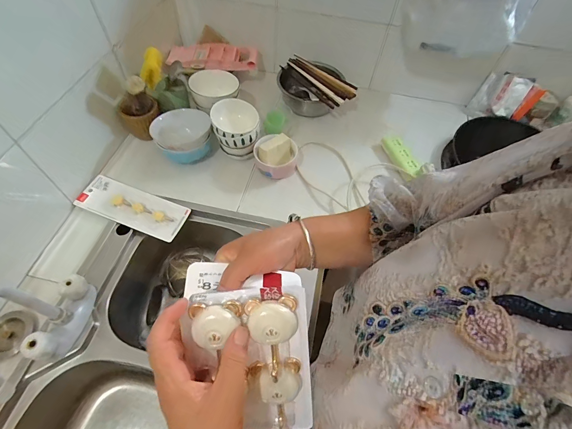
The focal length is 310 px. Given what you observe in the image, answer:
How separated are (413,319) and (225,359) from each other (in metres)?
0.154

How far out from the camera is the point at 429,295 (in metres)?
0.231

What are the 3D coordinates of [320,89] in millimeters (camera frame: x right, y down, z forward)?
(99, -364, 892)

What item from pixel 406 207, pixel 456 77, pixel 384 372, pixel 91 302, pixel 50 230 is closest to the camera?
pixel 384 372

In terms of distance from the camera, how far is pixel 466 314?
0.192 metres

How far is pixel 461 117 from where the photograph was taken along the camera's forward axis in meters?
0.988

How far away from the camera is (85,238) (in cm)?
71.9

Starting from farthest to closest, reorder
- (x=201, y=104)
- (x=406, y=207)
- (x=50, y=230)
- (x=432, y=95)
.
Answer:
(x=432, y=95) → (x=201, y=104) → (x=50, y=230) → (x=406, y=207)

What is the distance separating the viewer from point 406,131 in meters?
1.067

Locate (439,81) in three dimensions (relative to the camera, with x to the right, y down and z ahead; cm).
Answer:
(48.9, -42.4, 97.6)

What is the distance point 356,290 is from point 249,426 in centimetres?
18.3

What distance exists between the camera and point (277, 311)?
27.9 centimetres

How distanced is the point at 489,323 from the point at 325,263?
201 mm

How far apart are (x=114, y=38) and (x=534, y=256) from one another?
1215mm

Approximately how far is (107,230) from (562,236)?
75.8 centimetres

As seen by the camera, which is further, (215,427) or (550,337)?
(215,427)

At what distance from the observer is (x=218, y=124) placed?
0.724m

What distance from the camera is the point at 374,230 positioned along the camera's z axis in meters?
0.361

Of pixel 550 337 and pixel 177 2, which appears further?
pixel 177 2

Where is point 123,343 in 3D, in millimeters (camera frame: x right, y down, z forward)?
(-310, 247, 584)

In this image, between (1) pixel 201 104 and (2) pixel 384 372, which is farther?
(1) pixel 201 104

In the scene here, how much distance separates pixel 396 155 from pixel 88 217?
80.0cm

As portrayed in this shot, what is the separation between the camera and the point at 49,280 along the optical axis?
633mm
